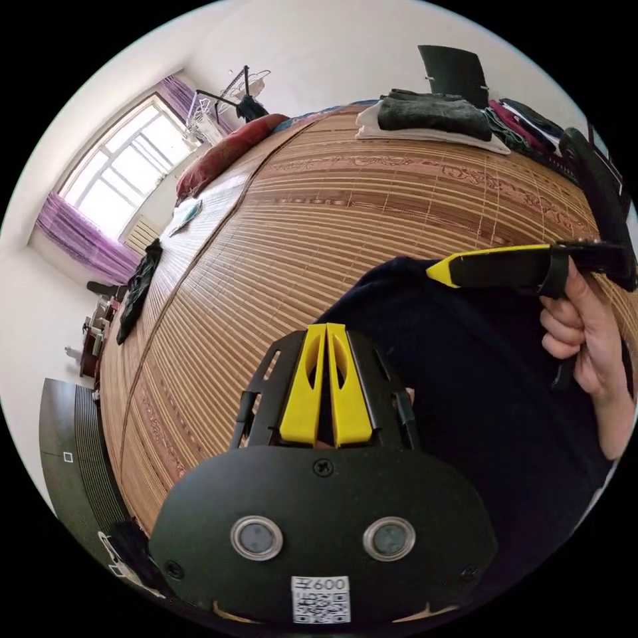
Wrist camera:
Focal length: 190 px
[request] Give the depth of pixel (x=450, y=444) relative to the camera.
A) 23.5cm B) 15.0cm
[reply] B) 15.0cm
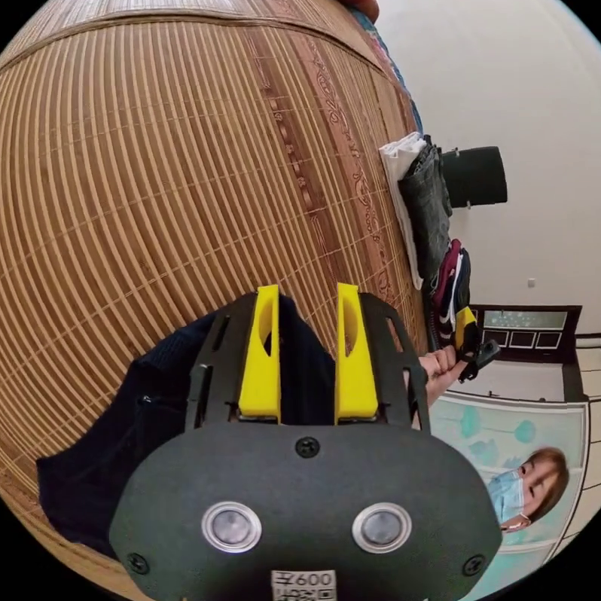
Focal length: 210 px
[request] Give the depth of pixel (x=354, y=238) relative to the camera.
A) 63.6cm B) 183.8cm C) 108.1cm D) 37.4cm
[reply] D) 37.4cm
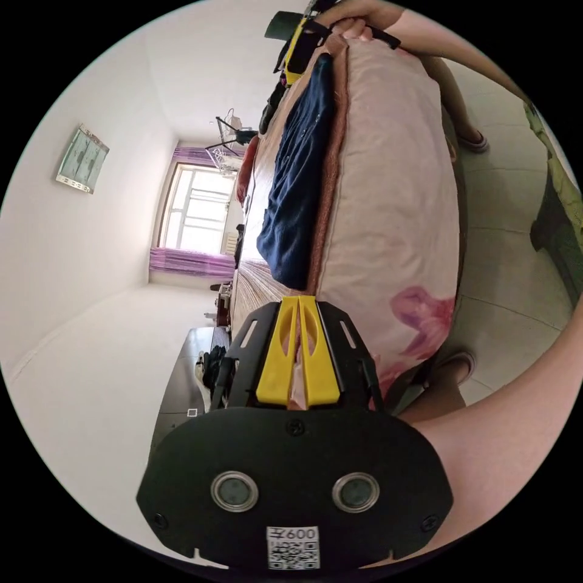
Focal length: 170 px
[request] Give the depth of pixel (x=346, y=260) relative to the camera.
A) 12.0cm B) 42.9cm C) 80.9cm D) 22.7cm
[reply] D) 22.7cm
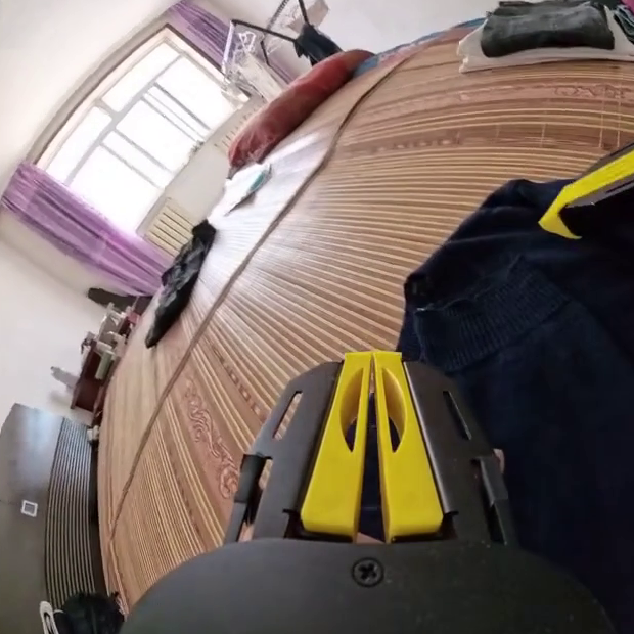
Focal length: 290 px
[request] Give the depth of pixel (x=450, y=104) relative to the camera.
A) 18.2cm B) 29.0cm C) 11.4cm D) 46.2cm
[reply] D) 46.2cm
